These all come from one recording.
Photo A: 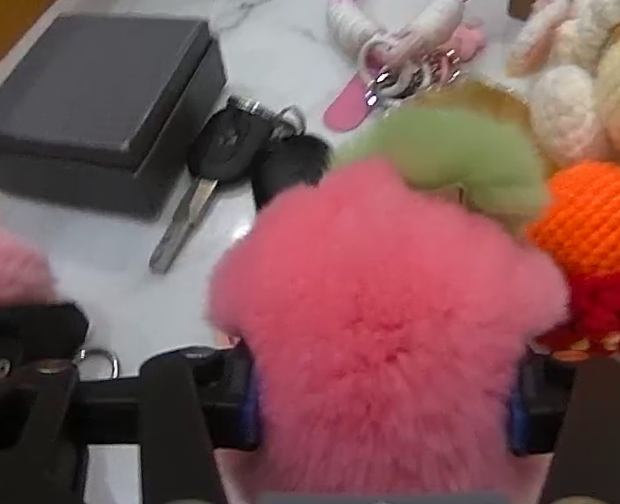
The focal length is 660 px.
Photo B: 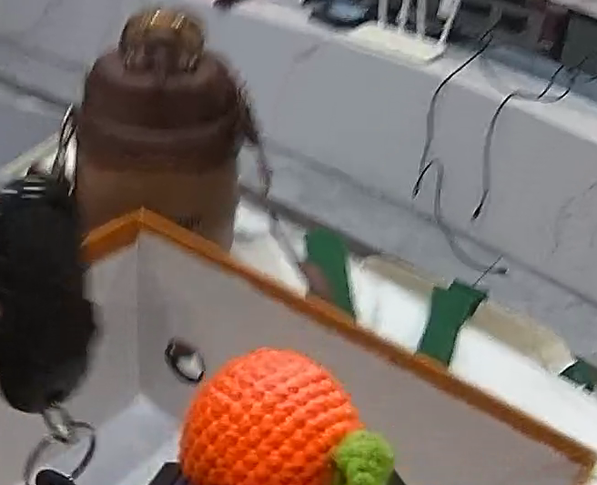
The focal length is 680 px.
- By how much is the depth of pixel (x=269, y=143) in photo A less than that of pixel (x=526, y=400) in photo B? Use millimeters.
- 178 mm
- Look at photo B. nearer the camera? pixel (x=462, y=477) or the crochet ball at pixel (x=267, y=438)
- The crochet ball at pixel (x=267, y=438)
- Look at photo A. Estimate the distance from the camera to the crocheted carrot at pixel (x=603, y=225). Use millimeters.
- Roughly 157 mm
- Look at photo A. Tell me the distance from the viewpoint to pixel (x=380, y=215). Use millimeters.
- Roughly 114 mm
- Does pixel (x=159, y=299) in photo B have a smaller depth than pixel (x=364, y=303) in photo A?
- No
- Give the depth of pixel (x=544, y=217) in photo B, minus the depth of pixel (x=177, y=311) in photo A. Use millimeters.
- 1084 mm
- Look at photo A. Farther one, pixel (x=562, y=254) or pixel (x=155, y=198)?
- Pixel (x=155, y=198)
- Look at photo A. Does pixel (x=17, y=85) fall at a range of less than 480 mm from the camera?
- Yes
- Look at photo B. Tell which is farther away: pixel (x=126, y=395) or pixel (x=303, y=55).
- Pixel (x=303, y=55)
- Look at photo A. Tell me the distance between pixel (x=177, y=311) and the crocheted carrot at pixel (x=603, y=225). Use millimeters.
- Roughly 127 mm
